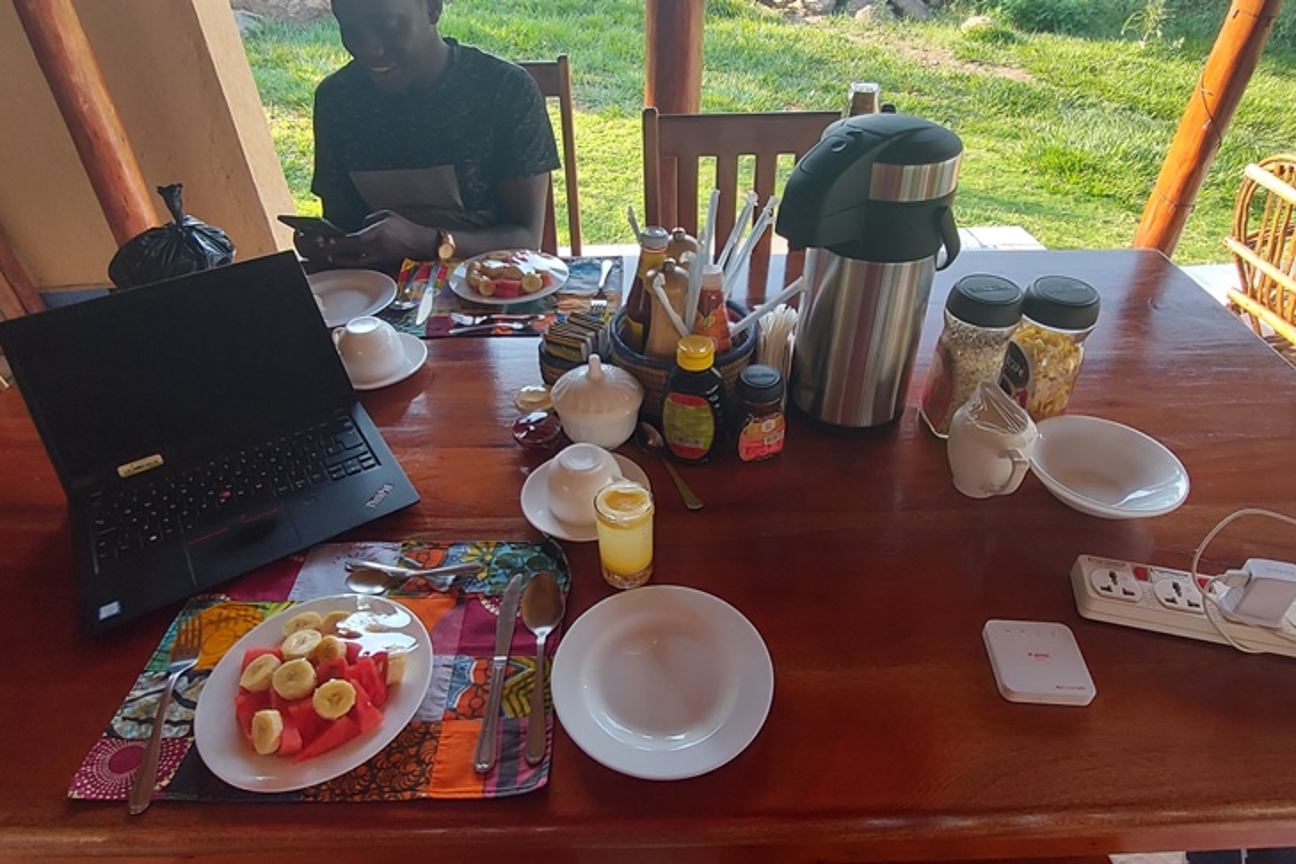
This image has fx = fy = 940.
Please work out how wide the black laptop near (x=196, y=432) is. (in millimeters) 327 millimeters.
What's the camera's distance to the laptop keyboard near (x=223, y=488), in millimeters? 925 millimeters.
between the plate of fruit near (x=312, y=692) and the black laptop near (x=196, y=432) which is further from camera The black laptop.
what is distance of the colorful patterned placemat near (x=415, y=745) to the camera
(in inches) 28.0 inches.
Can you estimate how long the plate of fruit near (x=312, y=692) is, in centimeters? 19.6 centimeters.
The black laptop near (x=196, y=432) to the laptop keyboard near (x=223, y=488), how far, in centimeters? 7.7 centimeters.
